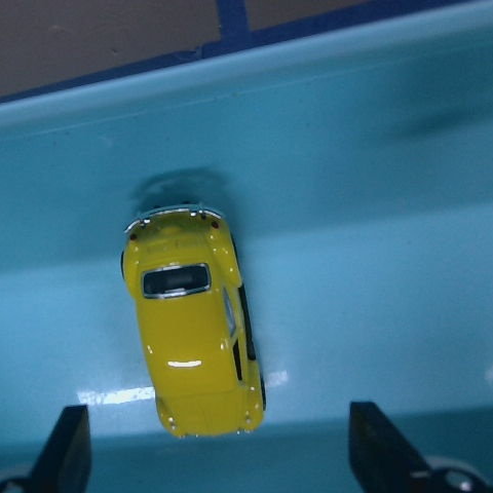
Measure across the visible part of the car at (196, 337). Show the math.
Physical size ≈ 9.6 cm
Endpoints: (166, 206), (218, 434)
Apparent size = √((218 - 166)² + (434 - 206)²) = 234 px
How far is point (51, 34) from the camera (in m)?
0.18
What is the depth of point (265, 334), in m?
0.21
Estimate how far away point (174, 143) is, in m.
0.18
